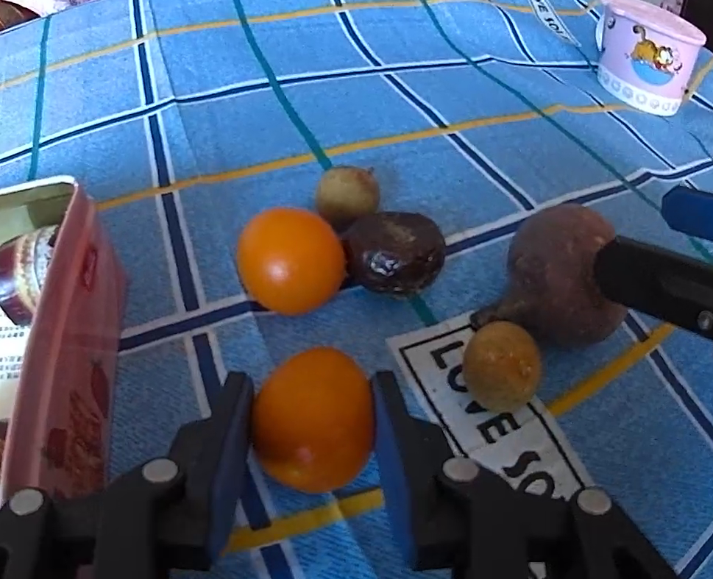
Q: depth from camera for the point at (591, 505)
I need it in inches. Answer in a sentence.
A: In this image, the depth of the point at (591, 505) is roughly 2.7 in.
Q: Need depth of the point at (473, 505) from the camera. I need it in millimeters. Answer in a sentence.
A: The distance between the lens and the point at (473, 505) is 70 mm.
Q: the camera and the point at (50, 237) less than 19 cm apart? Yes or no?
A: Yes
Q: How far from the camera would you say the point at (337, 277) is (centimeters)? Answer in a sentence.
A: The z-distance from the camera to the point at (337, 277) is 14.9 cm.
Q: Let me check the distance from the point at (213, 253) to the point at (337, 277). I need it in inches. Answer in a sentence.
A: The distance of the point at (213, 253) from the point at (337, 277) is about 2.2 in.
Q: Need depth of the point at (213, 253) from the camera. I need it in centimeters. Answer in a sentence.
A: The camera sees the point at (213, 253) at a depth of 17.0 cm.
